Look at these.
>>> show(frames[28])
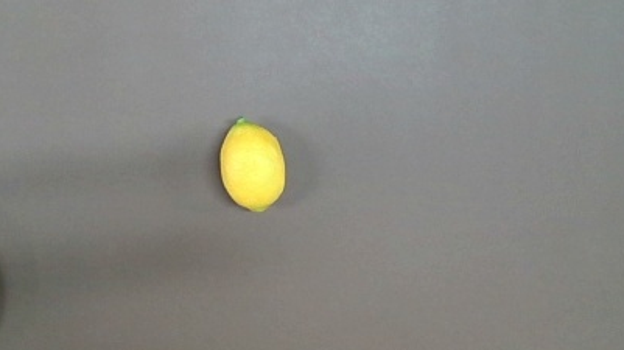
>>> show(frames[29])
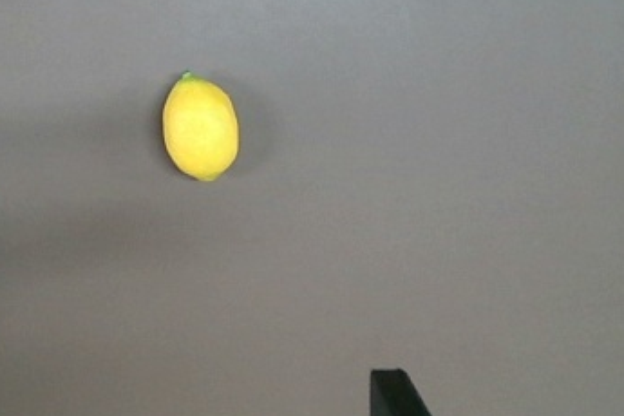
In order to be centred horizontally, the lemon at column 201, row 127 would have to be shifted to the right.
